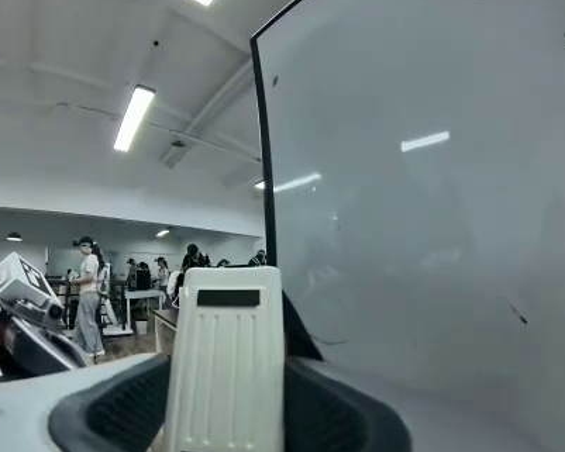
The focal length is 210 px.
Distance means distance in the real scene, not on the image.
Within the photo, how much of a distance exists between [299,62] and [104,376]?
0.524m

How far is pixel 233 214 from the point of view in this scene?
5.290 metres

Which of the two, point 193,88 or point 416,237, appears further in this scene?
point 193,88

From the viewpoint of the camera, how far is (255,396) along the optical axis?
0.072 meters

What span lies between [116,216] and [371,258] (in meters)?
4.473

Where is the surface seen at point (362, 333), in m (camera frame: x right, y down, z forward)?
(0.110, 0.135, 0.263)

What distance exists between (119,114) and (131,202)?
5.567 feet

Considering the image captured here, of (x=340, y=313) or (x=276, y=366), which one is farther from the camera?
(x=340, y=313)

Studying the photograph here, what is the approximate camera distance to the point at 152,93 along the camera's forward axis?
5.854 ft

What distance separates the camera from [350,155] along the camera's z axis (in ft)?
1.029

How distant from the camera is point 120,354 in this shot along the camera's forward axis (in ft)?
7.675

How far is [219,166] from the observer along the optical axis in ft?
15.170

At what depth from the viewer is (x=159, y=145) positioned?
356.6 centimetres

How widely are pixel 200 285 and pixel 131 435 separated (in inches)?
2.83

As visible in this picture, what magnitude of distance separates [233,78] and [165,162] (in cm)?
233.8

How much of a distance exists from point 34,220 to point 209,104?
4371 millimetres

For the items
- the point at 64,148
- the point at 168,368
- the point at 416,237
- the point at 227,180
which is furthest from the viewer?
the point at 227,180

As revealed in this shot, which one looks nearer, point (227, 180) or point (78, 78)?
point (78, 78)

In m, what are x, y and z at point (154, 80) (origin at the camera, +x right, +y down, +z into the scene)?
(-1.639, -2.106, 2.376)

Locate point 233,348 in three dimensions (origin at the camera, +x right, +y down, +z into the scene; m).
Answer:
(-0.020, 0.054, 0.084)

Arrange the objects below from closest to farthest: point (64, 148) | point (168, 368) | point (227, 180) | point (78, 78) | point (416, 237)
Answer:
point (168, 368) < point (416, 237) < point (78, 78) < point (64, 148) < point (227, 180)

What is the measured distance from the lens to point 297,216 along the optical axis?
354mm

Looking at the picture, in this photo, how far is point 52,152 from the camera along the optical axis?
2.346 m
